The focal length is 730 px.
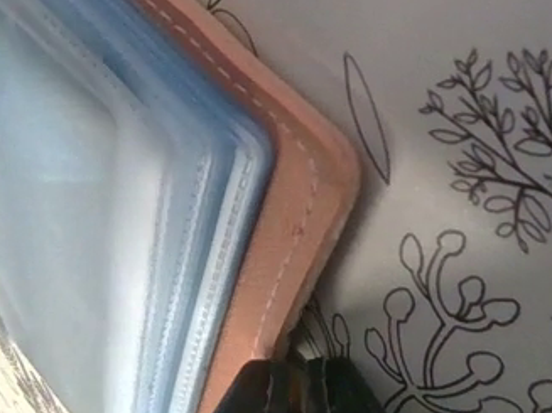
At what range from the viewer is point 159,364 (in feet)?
0.35

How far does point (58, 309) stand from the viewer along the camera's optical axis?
12.2 centimetres

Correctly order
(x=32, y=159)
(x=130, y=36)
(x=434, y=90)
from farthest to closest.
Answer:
1. (x=32, y=159)
2. (x=130, y=36)
3. (x=434, y=90)

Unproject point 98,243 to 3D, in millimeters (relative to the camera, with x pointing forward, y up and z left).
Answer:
(103, -5, 25)

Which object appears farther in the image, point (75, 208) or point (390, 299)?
point (75, 208)

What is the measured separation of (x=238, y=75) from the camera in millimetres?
81

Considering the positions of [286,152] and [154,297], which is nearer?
[286,152]

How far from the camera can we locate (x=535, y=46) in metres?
0.06

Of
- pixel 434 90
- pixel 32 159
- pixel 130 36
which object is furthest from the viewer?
pixel 32 159

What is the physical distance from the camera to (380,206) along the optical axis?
0.08m

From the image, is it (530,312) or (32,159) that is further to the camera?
(32,159)

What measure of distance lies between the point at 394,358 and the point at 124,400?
0.169ft

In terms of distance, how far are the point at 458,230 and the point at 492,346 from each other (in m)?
0.01

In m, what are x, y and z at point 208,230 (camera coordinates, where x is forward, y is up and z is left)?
(0.087, -0.003, 0.008)

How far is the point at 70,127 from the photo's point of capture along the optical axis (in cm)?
9.7

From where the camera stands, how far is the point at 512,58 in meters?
0.06

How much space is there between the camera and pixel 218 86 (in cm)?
8.2

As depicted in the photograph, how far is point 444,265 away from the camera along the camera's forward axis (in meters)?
0.07

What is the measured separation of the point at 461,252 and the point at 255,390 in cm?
2.9

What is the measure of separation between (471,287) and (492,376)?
0.034ft

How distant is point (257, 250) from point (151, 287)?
0.065 feet

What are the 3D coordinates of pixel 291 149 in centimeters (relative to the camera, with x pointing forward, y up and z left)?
(7.8, 0.6, -0.2)

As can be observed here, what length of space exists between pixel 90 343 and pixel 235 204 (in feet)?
0.16
